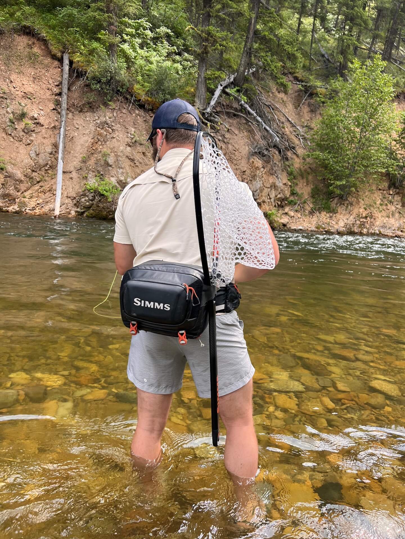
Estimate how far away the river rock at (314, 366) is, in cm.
420.7
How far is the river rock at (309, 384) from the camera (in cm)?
385.0
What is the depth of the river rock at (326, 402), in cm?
353.3
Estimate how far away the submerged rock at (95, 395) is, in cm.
344.7
